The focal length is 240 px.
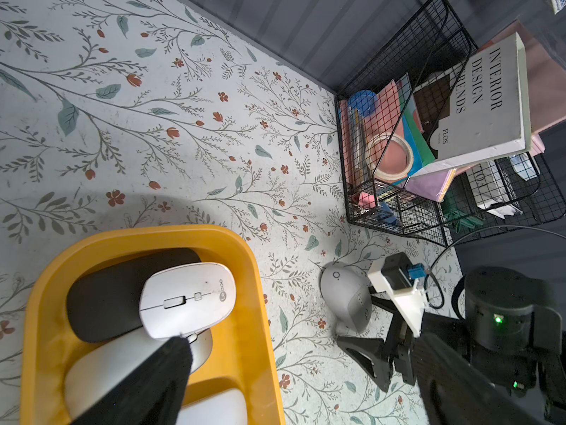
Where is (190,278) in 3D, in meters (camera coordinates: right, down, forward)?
(-0.083, 0.057, 0.224)

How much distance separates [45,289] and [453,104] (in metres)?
0.56

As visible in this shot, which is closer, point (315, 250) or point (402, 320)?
point (402, 320)

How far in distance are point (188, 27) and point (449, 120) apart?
0.46 meters

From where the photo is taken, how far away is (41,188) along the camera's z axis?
233mm

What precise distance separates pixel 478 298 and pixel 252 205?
11.14 inches

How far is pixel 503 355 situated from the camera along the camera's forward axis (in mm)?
237

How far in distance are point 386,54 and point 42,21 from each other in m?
0.56

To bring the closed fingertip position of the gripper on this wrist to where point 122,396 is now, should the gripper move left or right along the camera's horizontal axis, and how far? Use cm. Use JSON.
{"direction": "left", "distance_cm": 5.0}

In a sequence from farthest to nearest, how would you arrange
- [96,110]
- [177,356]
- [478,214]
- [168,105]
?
[478,214]
[168,105]
[96,110]
[177,356]

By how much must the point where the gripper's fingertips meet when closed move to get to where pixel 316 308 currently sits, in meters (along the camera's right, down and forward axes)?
(0.044, 0.084, 0.258)

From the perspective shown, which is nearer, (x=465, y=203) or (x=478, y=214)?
(x=478, y=214)

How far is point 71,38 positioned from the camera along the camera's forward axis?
288mm

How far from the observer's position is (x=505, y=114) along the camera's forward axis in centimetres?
33.1

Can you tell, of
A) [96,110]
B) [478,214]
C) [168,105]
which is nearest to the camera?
[96,110]

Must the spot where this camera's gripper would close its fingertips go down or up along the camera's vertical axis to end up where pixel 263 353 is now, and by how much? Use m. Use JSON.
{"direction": "down", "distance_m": 0.079}

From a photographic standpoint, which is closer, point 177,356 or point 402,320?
point 177,356

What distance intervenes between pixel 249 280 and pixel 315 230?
6.90 inches

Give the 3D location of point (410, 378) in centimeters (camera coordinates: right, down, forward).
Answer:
(15.7, 19.0, 28.2)

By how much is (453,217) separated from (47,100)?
64.6 centimetres

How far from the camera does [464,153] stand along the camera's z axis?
370 mm

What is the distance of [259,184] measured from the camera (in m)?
0.37

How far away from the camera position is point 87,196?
250mm

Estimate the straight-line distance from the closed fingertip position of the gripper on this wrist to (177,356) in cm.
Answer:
4.6

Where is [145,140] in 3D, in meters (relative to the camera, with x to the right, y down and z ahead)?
(-0.163, -0.080, 0.297)

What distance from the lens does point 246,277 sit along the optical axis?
25.7 cm

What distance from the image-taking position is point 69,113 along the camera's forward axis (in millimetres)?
264
